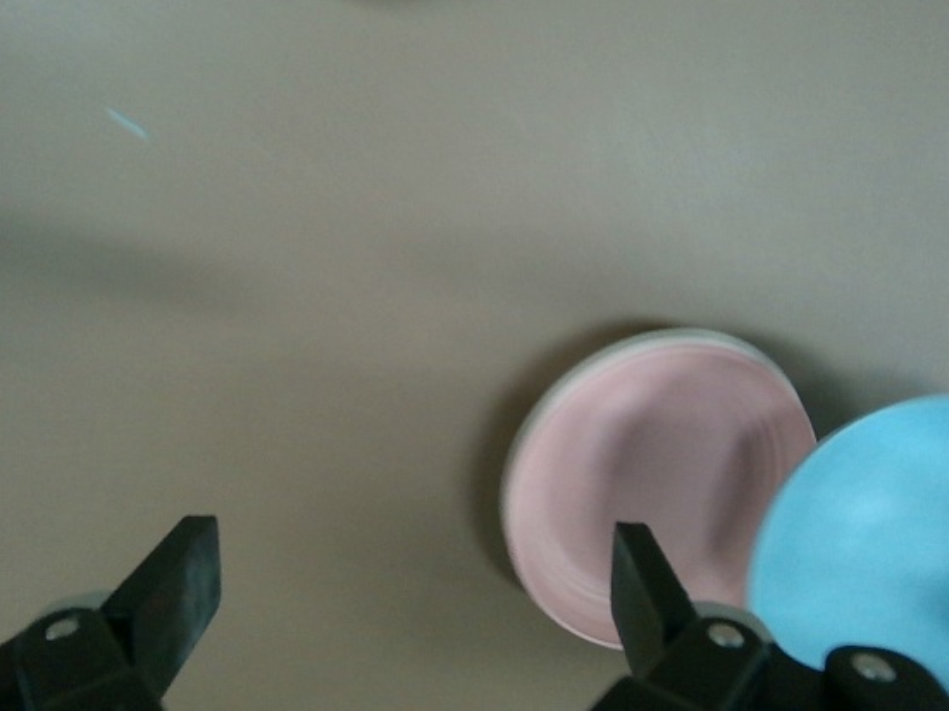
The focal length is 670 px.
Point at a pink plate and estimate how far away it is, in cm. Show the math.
Position in the image: (677, 431)
Opposite edges: (578, 634), (716, 332)
Apparent size = √((716 - 578)² + (634 - 332)²) = 332 px
Physical size ≈ 19.6 cm
Depth = focal length × physical size / apparent size = 670 × 19.6 / 332 = 39.6 cm
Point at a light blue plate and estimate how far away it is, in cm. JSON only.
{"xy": [879, 548], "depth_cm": 37.8}
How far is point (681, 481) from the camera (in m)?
0.404
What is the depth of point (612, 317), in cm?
38.9
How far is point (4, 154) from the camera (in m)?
0.315
